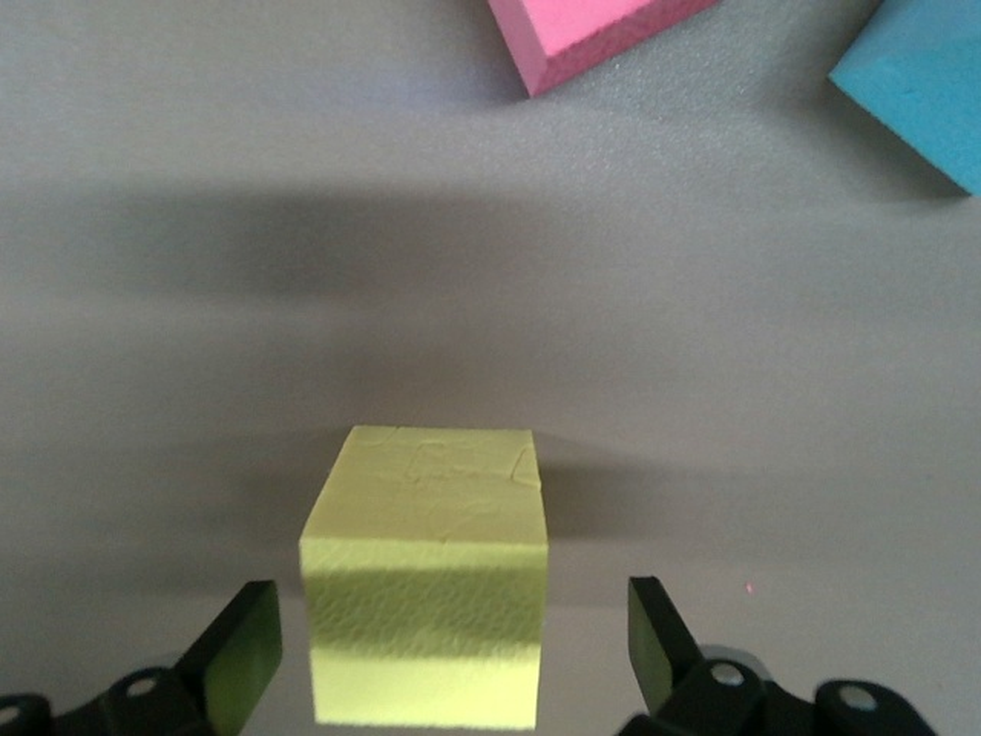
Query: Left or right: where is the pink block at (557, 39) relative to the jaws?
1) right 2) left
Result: 1
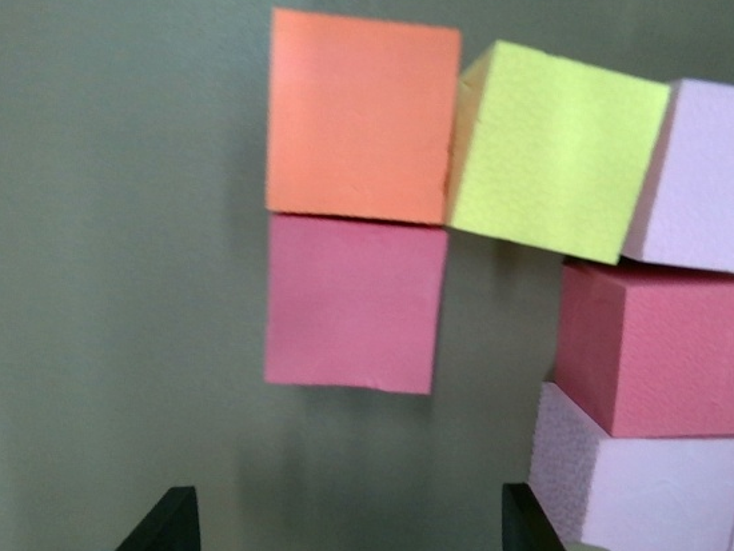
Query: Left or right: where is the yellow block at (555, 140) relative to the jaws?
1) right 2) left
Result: 1
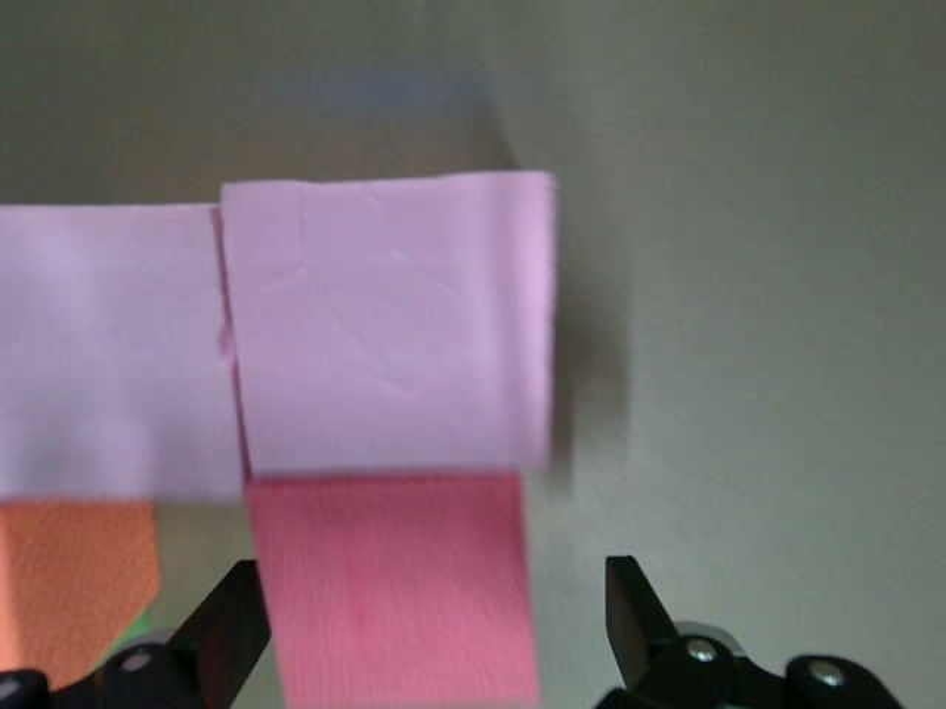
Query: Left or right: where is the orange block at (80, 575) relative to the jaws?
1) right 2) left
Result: 2
